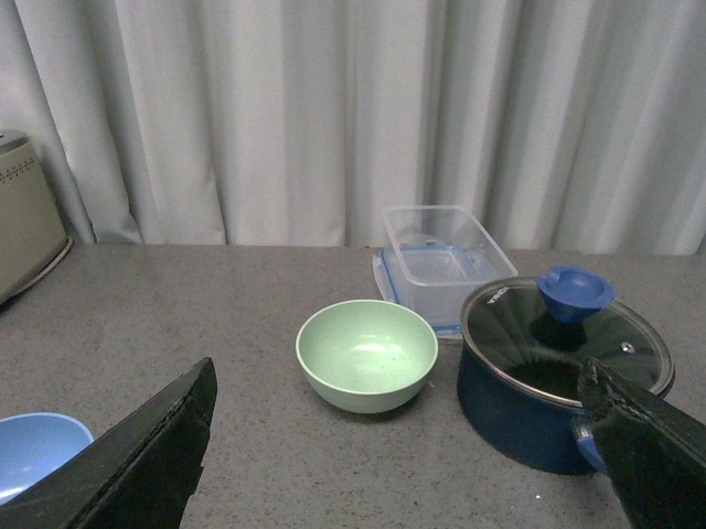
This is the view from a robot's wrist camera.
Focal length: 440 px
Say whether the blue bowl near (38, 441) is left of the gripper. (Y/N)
Y
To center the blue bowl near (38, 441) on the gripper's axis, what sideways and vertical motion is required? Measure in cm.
left 26.5 / down 22.8
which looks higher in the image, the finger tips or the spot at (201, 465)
the finger tips
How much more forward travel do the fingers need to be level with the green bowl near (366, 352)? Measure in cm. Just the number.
29.3
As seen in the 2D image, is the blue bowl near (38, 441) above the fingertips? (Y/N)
N
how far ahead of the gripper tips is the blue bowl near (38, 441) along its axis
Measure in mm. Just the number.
159
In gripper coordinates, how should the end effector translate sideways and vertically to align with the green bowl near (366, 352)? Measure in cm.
right 0.5 / down 24.7
